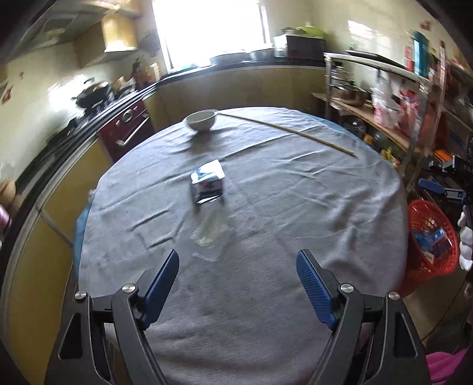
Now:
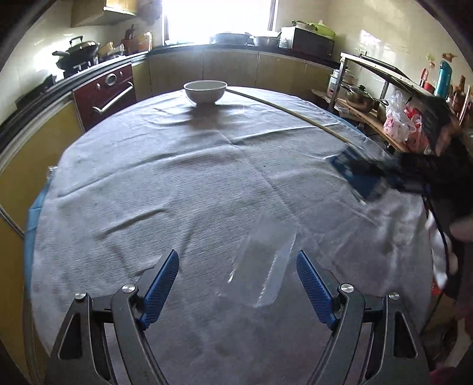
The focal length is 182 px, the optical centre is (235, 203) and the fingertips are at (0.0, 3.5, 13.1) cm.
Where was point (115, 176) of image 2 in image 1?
[138, 193]
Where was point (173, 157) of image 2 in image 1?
[176, 177]
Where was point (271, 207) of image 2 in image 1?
[234, 202]
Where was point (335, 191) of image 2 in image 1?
[291, 185]
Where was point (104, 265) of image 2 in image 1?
[132, 245]
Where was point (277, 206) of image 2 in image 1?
[238, 201]
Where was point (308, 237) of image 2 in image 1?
[256, 220]
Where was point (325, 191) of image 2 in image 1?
[282, 186]
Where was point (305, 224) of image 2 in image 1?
[256, 211]
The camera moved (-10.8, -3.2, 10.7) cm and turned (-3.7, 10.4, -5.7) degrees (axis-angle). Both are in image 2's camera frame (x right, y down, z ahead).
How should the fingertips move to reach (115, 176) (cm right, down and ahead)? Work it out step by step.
In image 1: (138, 193)
Lens distortion: too large to triangulate
Depth by eye ≈ 24.8 cm
Right of the camera ≈ -19.7 cm
Down from the camera ≈ -4.5 cm
From the fingertips = (right, down, depth) - fingertips = (-19.7, -4.5, 24.8) - (0.0, 3.5, 13.1) = (-19.7, -8.0, 11.7) cm
Is that point where the fingertips would close? no
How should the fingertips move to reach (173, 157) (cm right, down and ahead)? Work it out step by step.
In image 1: (176, 177)
Lens distortion: small
Corrected for the turn = (176, 177) rotated by (3.7, -10.4, 5.7) degrees = (140, 154)
Shift in x = 140 - 173 = -33 px
Pixels from centre = 140 - 235 = -95 px
Depth = (focal length × move right - pixels from centre × move ahead) / shift = (182 × (-10.8) - (-95) × 10.7) / (-33) = (-1965.6 - (-1016.5)) / (-33) = -949.1 / (-33) = 28.8 cm
Right of the camera ≈ -10.5 cm
Down from the camera ≈ -7.7 cm
From the fingertips = (right, down, depth) - fingertips = (-10.5, -7.7, 28.8) - (0.0, 3.5, 13.1) = (-10.5, -11.2, 15.7) cm
Is that point where the fingertips would close? no
